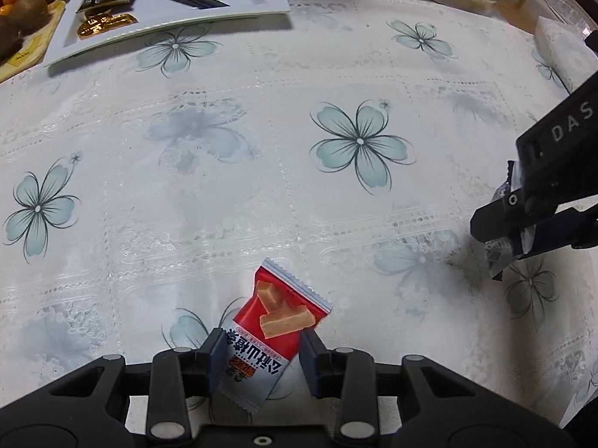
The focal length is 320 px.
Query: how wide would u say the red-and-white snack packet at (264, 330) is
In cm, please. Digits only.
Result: 4
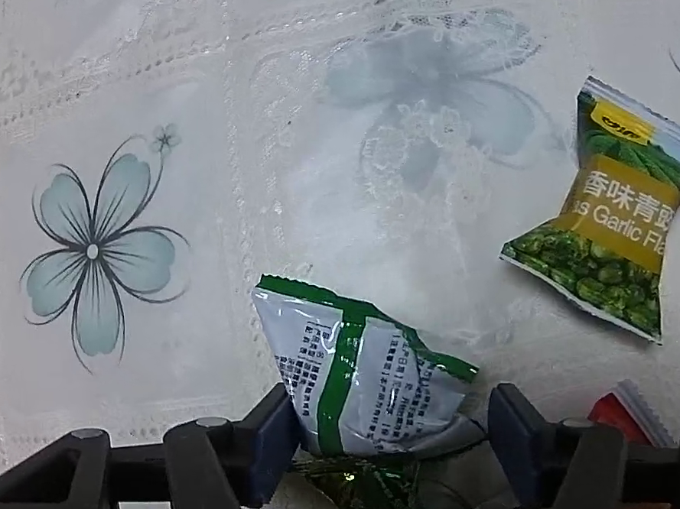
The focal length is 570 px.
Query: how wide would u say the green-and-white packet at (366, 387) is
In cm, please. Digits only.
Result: 5
